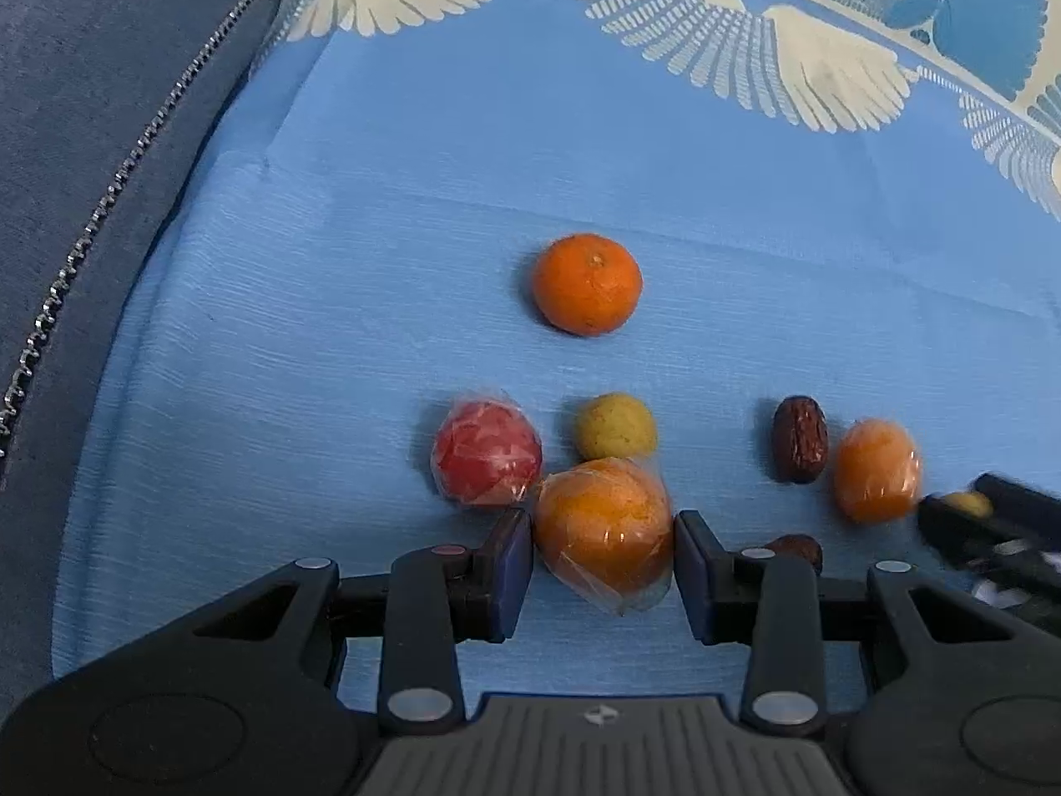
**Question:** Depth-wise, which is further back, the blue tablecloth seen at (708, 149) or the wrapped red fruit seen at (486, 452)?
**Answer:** The blue tablecloth.

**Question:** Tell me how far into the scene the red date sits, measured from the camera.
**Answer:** 0.214 metres.

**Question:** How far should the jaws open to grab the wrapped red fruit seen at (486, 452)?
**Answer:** 0.032 metres.

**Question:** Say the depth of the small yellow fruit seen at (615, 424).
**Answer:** 0.189 metres.

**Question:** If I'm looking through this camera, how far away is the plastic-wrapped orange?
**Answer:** 0.138 metres.

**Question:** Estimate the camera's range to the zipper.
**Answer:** 0.161 metres.

